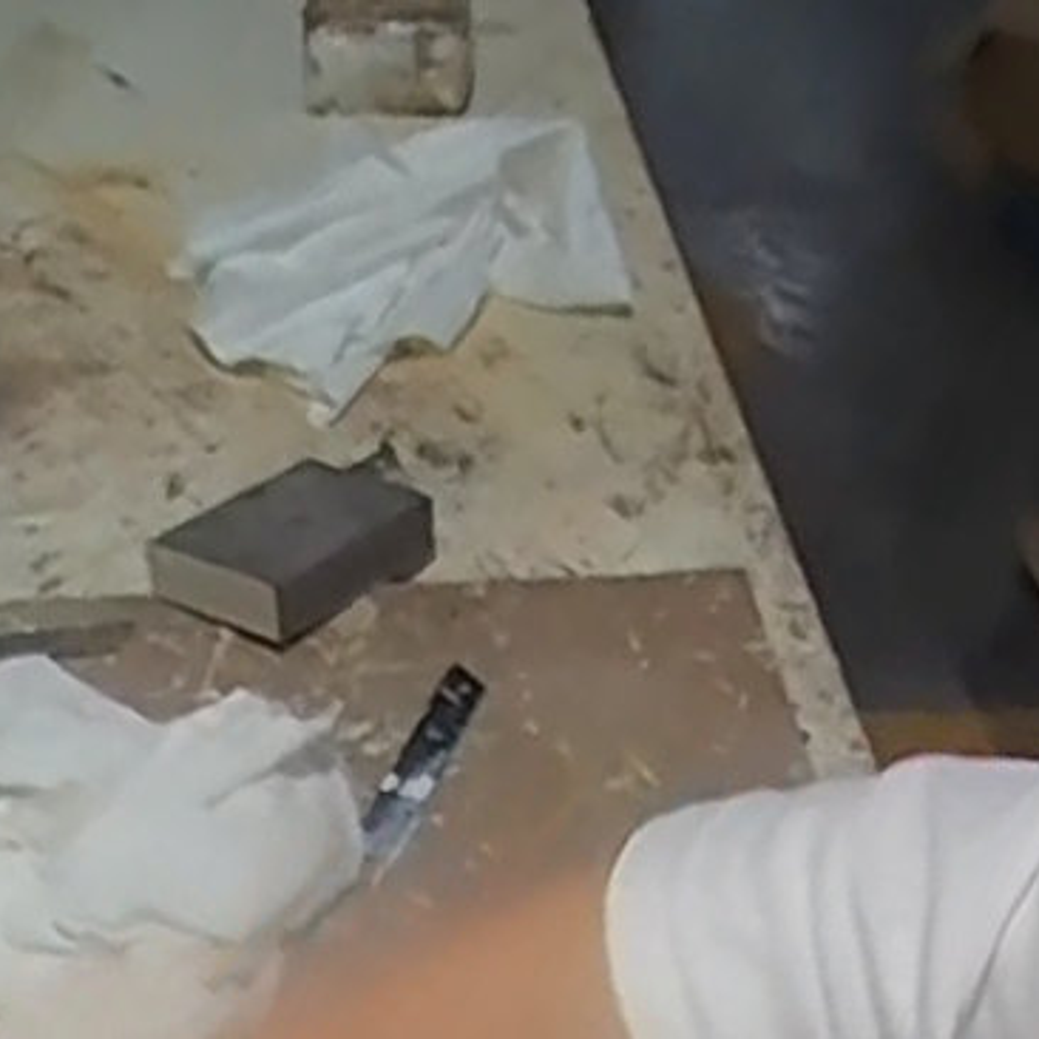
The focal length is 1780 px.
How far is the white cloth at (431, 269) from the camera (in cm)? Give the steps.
Edge pixels: (196, 337), (600, 181)
Real size ≈ 21.7 cm
Size in the image = √((600 − 196)² + (337 − 181)²) = 433 px
Distance from the camera = focal length × real size ÷ size in the image = 1780 × 21.7 ÷ 433 = 89.2 cm
